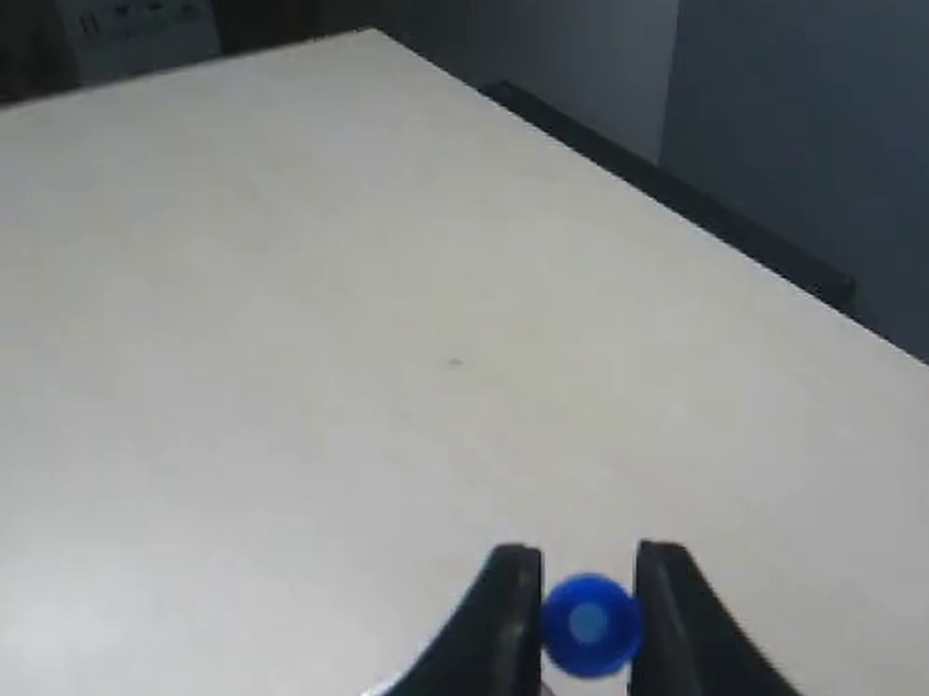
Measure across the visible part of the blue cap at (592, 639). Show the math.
Physical span: about 1.2 cm
Opposite edges: (592, 573), (592, 678)
Span in pixels = 678 - 573 = 105 px
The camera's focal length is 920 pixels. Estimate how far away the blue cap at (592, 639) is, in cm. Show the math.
Distance = focal length * physical span / span in pixels = 920 * 1.2 / 105 = 10.5 cm
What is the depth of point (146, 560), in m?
0.358
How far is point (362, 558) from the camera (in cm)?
36.6
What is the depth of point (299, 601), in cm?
34.8
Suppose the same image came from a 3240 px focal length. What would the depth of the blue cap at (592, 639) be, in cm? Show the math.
Distance = focal length * physical span / span in pixels = 3240 * 1.2 / 105 = 37.0 cm
